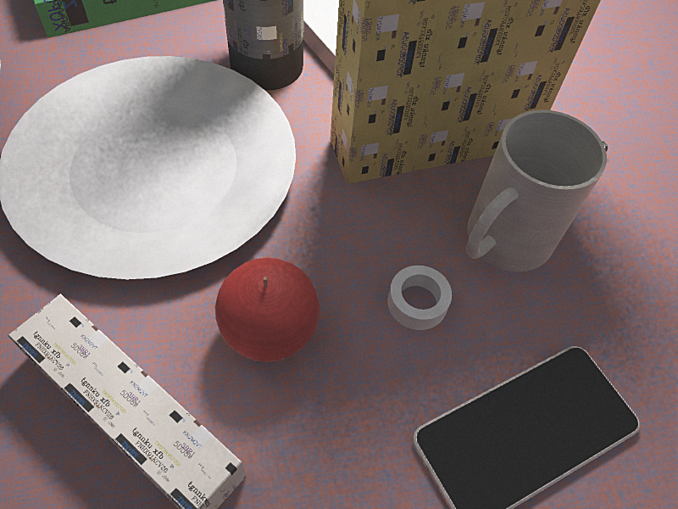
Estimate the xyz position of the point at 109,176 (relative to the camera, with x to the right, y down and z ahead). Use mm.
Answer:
(-206, -70, 571)

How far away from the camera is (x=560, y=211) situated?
47.3 cm

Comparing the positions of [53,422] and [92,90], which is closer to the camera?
[53,422]

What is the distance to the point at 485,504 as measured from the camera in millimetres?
433

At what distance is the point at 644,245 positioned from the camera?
56.8 centimetres

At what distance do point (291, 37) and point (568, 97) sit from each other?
295mm

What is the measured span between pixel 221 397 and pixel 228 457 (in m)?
0.069

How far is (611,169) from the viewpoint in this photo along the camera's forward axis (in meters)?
0.614

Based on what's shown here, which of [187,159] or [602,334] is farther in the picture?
[187,159]

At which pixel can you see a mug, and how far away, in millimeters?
(529, 199), 467 millimeters

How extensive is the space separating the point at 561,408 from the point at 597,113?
33.3 cm

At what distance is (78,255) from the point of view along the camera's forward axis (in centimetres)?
51.1

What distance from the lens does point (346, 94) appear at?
1.709ft

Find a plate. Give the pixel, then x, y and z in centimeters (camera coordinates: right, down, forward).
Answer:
(147, 167), at (-17.5, -7.9, 57.9)

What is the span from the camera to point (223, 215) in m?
0.549

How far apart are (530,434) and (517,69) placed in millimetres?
289

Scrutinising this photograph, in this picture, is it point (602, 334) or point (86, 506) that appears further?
point (602, 334)

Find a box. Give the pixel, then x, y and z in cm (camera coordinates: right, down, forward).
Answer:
(130, 407), at (-13.9, 10.2, 42.3)

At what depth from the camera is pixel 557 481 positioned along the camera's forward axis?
0.446m

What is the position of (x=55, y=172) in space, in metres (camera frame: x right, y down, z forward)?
(-0.253, -0.073, 0.566)
